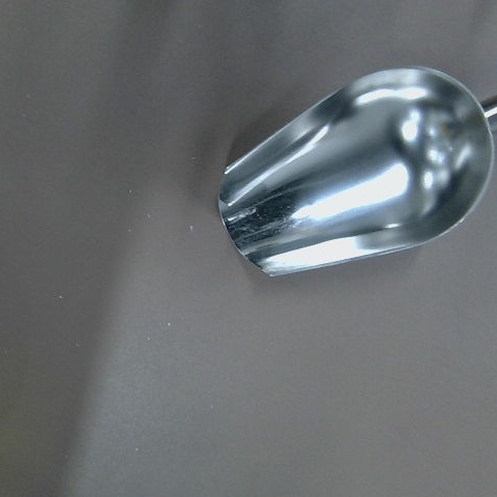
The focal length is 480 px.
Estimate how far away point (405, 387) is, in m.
0.311
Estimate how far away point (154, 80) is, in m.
0.287
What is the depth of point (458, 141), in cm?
26.6
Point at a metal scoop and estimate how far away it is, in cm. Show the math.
Pixel: (382, 166)
Endpoints: (218, 203), (491, 135)
Span in the image = √((491 - 218)² + (203 - 135)²) = 281 px
Physical span ≈ 15.5 cm
Depth = focal length × physical span / span in the image = 480 × 15.5 / 281 = 26.5 cm
